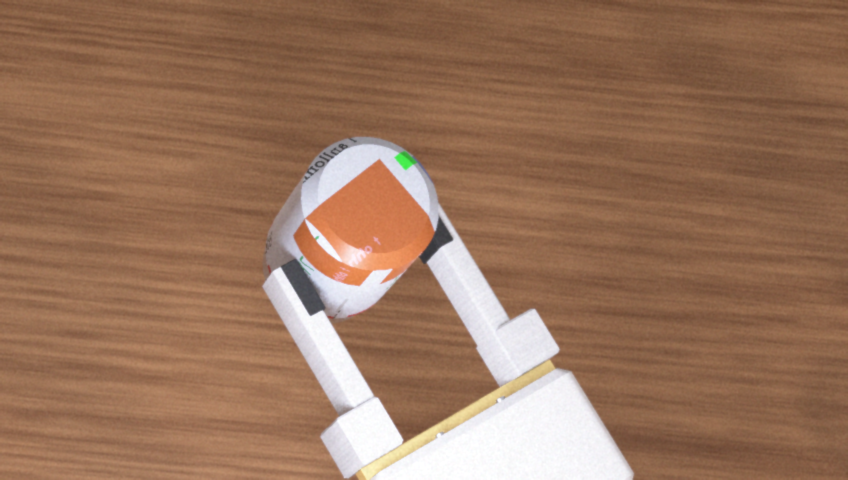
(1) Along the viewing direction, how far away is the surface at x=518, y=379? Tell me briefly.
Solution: The camera is separated from the surface at x=518, y=379 by 0.852 m.
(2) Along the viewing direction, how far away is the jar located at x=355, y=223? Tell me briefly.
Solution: The camera is separated from the jar located at x=355, y=223 by 0.804 m.
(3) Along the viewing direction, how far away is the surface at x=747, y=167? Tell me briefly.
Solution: The camera is separated from the surface at x=747, y=167 by 1.147 m.
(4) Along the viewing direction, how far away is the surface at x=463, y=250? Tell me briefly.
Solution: The camera is separated from the surface at x=463, y=250 by 0.857 m.
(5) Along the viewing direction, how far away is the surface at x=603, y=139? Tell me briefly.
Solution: The camera is separated from the surface at x=603, y=139 by 1.140 m.
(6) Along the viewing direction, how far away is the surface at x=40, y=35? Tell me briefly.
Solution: The camera is separated from the surface at x=40, y=35 by 1.115 m.
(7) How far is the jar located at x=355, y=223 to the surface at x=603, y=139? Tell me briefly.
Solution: The jar located at x=355, y=223 and the surface at x=603, y=139 are 0.368 m apart.
